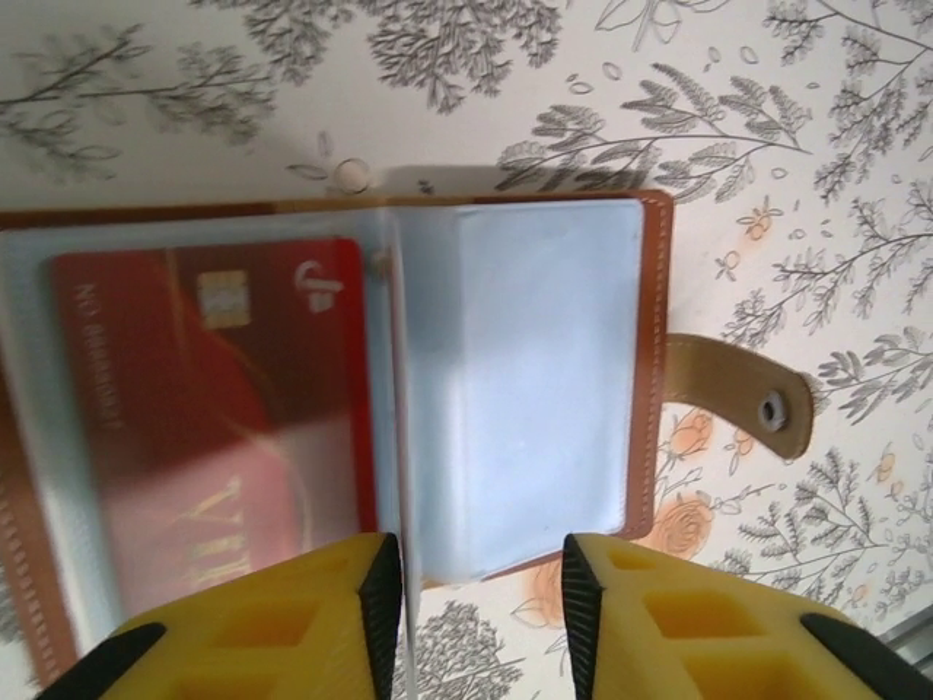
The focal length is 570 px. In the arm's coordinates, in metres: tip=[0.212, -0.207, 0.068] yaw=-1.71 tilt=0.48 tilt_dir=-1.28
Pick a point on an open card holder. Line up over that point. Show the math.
Open card holder: at (509, 379)
Where the gripper would land: (396, 453)
Error right in the picture ≈ 0.028 m
Error up in the picture ≈ 0.015 m
Picture right, in the arm's axes = (cos(yaw), sin(yaw)) = (cos(-1.71), sin(-1.71)) = (-0.139, -0.990)
Picture up, in the arm's axes = (-sin(yaw), cos(yaw)) = (0.990, -0.139)
Move = error right × picture right + error up × picture up = 0.028 × (-0.139, -0.990) + 0.015 × (0.990, -0.139) = (0.011, -0.030) m
Target = tip + move = (0.212, -0.207) + (0.011, -0.030) = (0.223, -0.237) m
Distance to move = √(0.011² + (-0.030)²) = 0.032 m
Lined up before moving (within 0.02 m)? 0.032 ≥ 0.02, so no
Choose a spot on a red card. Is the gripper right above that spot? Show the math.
Red card: at (204, 407)
Where the gripper would land: (396, 453)
Error right in the picture ≈ -0.039 m
Error up in the picture ≈ 0.020 m
Picture right, in the arm's axes = (cos(yaw), sin(yaw)) = (cos(-1.71), sin(-1.71)) = (-0.139, -0.990)
Picture up, in the arm's axes = (-sin(yaw), cos(yaw)) = (0.990, -0.139)
Move = error right × picture right + error up × picture up = -0.039 × (-0.139, -0.990) + 0.020 × (0.990, -0.139) = (0.025, 0.036) m
Target = tip + move = (0.212, -0.207) + (0.025, 0.036) = (0.237, -0.171) m
Distance to move = √(0.025² + 0.036²) = 0.044 m
Lined up (within 0.02 m)? 0.044 ≥ 0.02, so no
